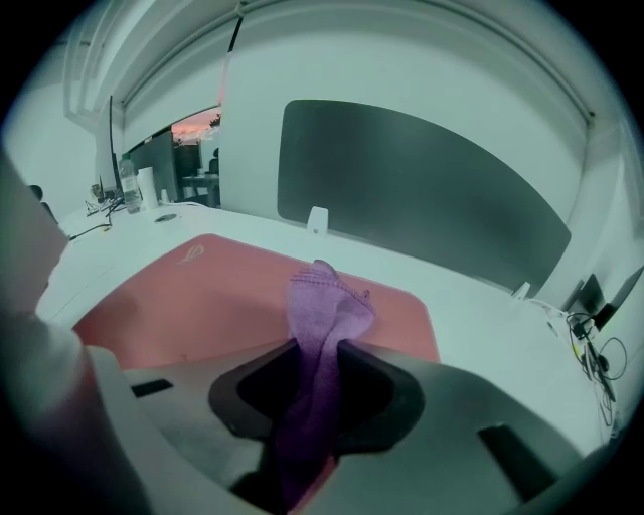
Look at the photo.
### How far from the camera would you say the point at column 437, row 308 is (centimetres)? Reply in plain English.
Looks like 18.2 cm.

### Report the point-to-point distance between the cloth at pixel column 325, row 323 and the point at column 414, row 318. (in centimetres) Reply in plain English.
Looks like 13.0 cm.

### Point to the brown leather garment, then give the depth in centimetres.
There isn't a brown leather garment in this view.

